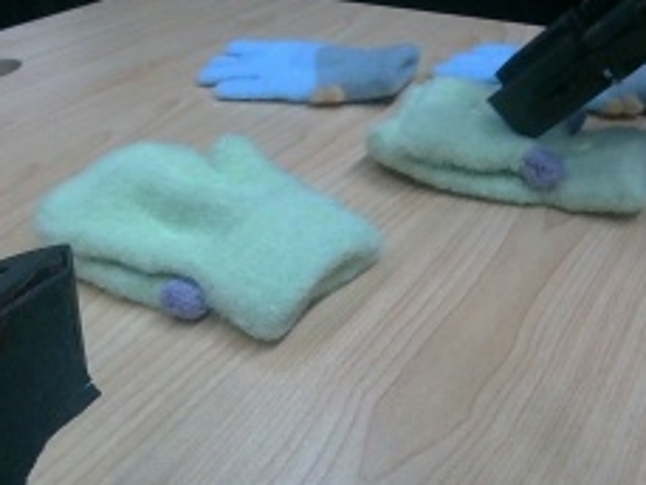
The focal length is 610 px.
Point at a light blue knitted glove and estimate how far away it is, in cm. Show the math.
Location: (294, 71)
Edges: (204, 68), (413, 75)
Span in the image = √((413 − 204)² + (75 − 68)²) = 209 px
True span ≈ 12.8 cm
Depth = focal length × true span / span in the image = 610 × 12.8 / 209 = 37.4 cm
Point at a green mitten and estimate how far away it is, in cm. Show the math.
Location: (198, 232)
Edges: (74, 177), (352, 278)
Span in the image = √((352 − 74)² + (278 − 177)²) = 296 px
True span ≈ 10.8 cm
Depth = focal length × true span / span in the image = 610 × 10.8 / 296 = 22.3 cm
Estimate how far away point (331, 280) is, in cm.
20.1
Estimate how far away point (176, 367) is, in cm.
18.0
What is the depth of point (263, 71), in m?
0.36
